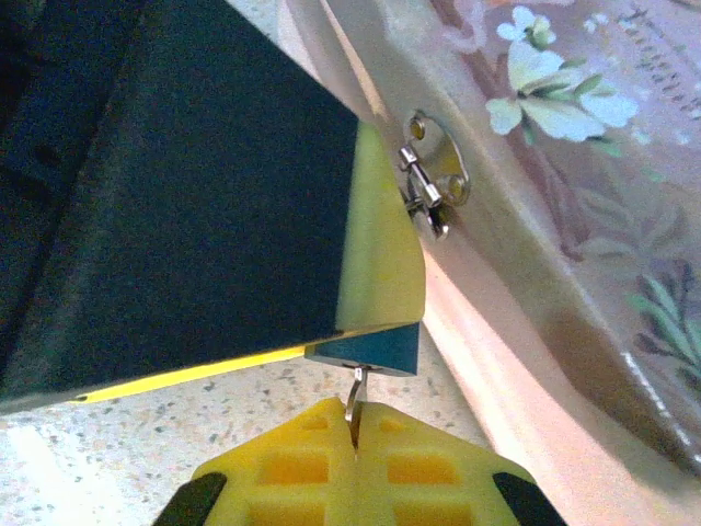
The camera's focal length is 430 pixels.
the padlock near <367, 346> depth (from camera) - 0.08 m
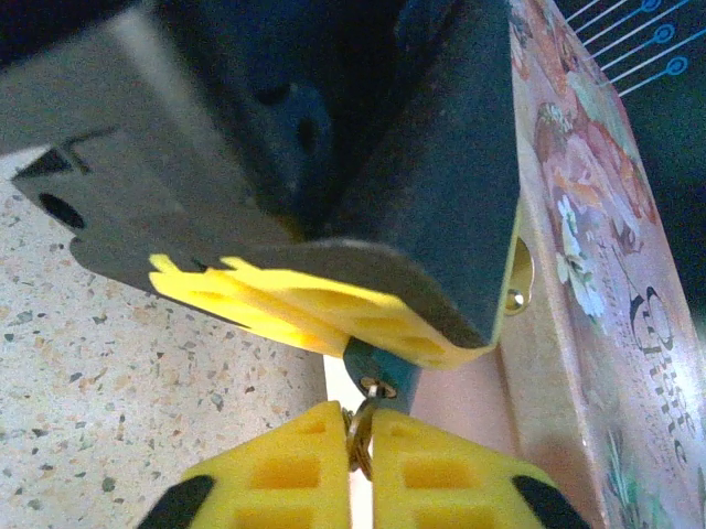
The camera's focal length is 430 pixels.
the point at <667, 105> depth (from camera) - 0.45 m
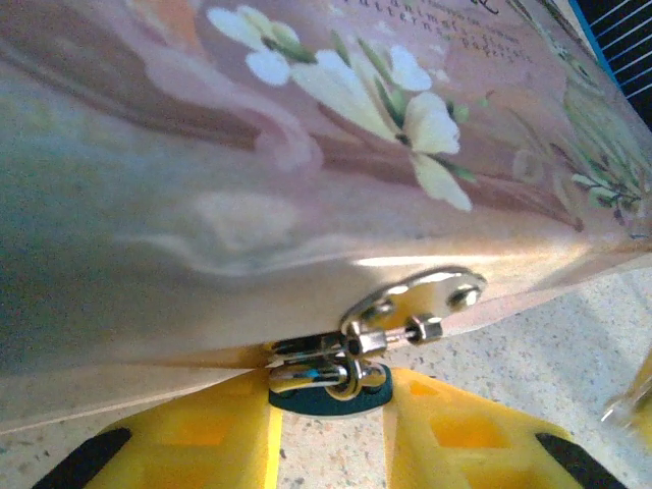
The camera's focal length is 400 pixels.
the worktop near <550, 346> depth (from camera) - 0.25 m
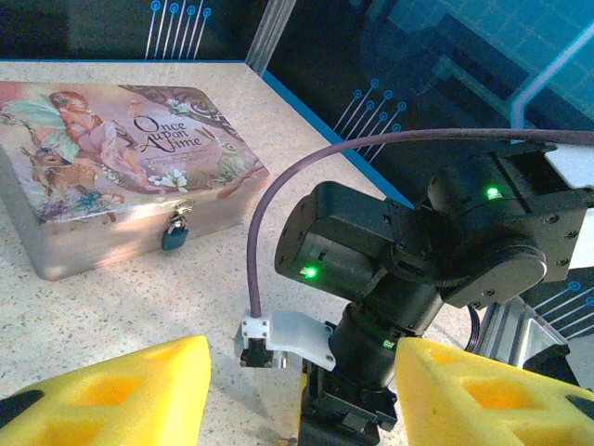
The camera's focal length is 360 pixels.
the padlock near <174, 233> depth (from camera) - 0.37 m
